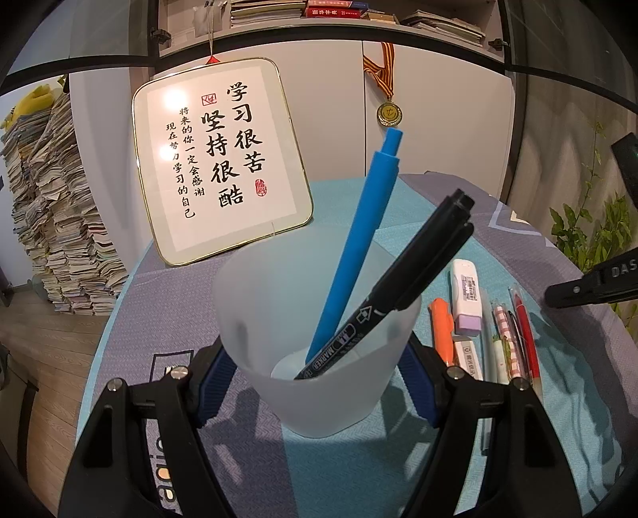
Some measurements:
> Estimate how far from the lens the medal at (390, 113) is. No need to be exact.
Roughly 51 centimetres.
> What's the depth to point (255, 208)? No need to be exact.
Roughly 27 centimetres.
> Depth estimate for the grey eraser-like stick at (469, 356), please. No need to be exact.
Roughly 14 centimetres.
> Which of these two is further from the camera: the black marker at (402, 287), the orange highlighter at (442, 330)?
The orange highlighter.
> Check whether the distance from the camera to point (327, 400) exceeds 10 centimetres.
Nope.
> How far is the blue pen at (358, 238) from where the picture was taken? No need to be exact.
Roughly 8 centimetres.
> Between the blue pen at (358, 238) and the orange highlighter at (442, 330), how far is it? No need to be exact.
Roughly 13 centimetres.
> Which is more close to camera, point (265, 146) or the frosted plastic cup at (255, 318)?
The frosted plastic cup at (255, 318).
